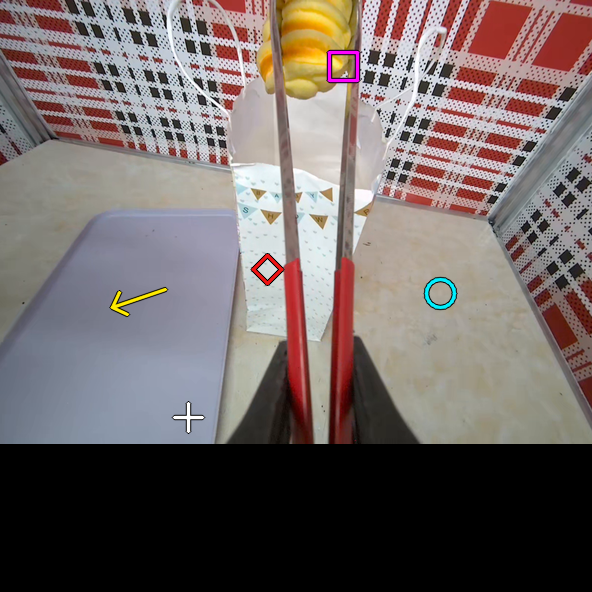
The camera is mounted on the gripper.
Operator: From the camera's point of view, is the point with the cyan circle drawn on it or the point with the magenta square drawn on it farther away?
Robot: The point with the cyan circle drawn on it.
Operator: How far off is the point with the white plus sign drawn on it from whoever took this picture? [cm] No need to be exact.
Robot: 30 cm.
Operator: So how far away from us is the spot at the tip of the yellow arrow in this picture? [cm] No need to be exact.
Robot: 39 cm.
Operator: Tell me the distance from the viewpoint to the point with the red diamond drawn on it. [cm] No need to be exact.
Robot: 27 cm.
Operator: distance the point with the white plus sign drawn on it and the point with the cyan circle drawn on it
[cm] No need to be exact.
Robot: 41 cm.
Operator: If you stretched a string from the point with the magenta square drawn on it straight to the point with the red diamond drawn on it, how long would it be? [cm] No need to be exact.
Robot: 19 cm.
